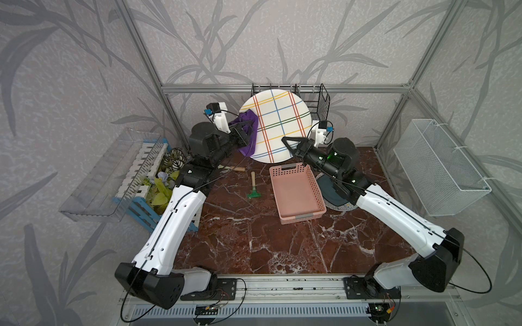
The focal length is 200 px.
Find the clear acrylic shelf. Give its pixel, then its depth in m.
(112, 179), 0.709 m
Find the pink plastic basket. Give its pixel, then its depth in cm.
(297, 192), 100.2 cm
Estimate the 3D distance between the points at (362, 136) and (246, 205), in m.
0.81
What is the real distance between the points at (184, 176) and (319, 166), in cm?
35.7
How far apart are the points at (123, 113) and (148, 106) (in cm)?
16.9
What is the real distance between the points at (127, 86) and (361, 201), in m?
0.93
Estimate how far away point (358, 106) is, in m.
1.07
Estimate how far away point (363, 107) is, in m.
1.07
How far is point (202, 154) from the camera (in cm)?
47.3
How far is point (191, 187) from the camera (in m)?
0.46
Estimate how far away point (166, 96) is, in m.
0.98
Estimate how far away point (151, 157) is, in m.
0.72
